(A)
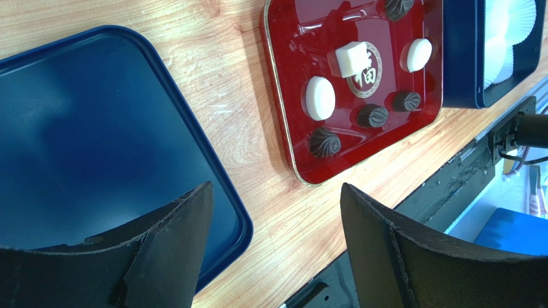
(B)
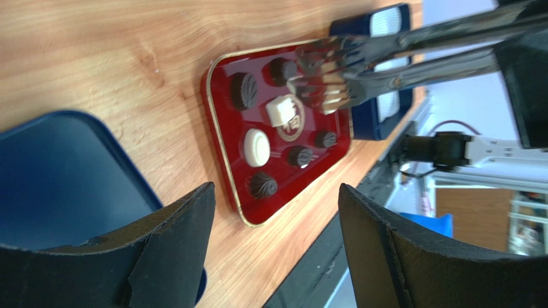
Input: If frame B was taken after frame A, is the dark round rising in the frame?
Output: yes
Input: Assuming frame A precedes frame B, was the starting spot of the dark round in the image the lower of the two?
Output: yes
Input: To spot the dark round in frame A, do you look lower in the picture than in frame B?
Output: yes
